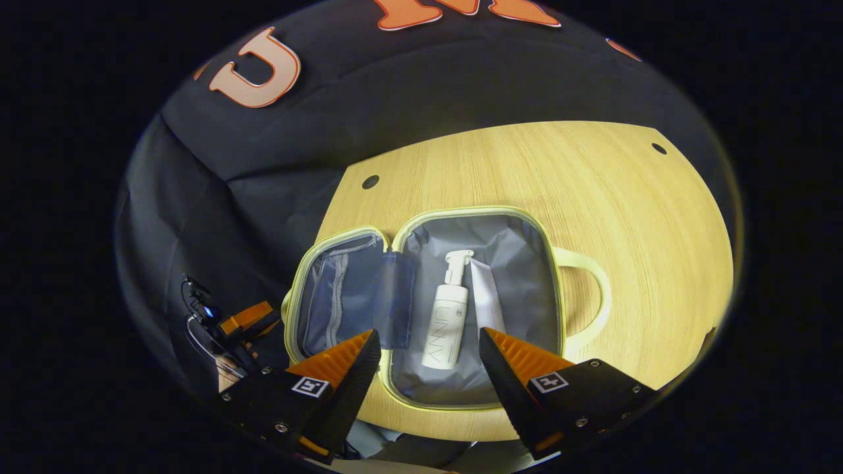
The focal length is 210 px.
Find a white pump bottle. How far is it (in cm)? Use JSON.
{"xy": [440, 356], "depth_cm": 21.9}
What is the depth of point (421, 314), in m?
0.290
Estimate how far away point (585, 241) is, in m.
0.263
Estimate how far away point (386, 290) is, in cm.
27.3
